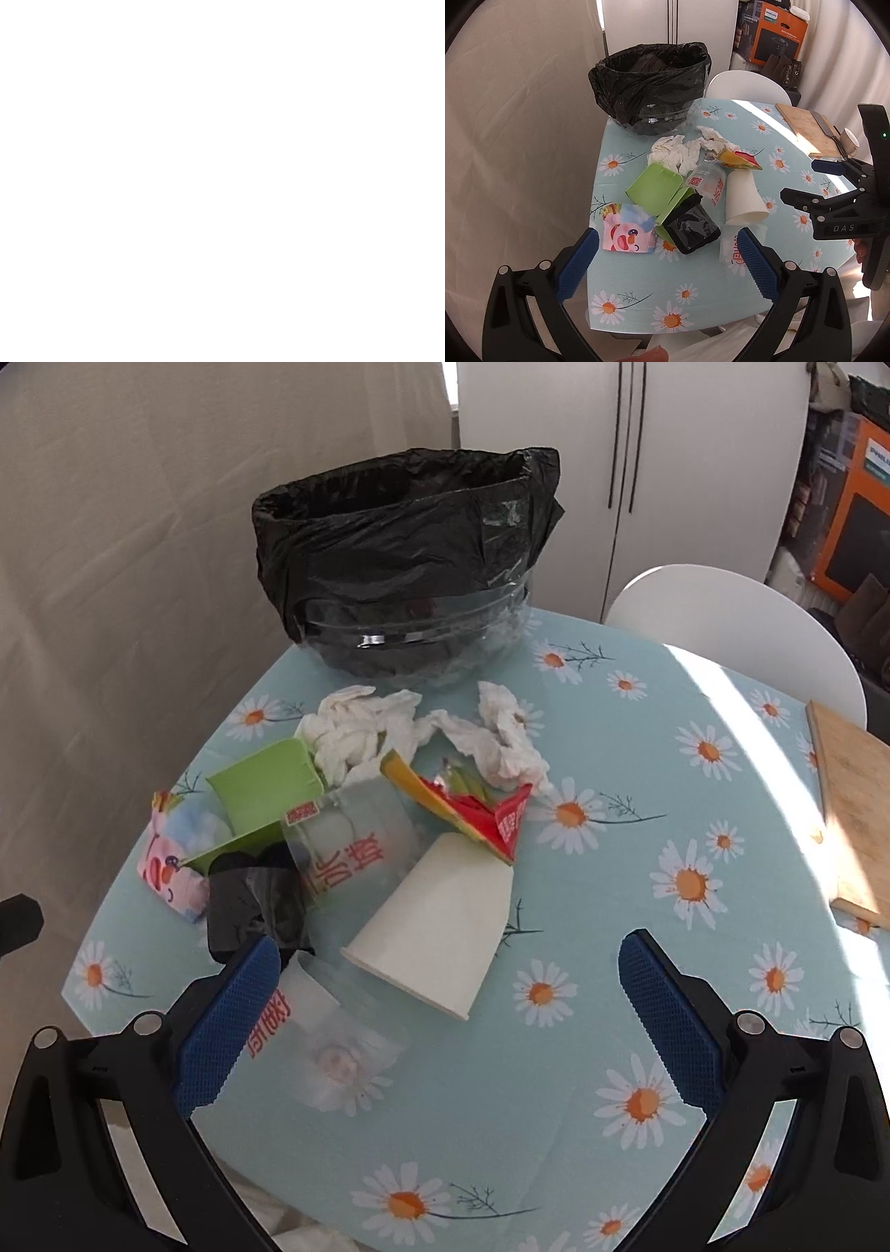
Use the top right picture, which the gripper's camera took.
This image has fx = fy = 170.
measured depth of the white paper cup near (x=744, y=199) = 257 millimetres
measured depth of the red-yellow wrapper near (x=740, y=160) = 266 millimetres
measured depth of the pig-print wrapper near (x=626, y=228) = 256 millimetres
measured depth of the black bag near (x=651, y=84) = 245 millimetres
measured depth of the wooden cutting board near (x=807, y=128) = 435 millimetres
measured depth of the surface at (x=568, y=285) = 64 millimetres
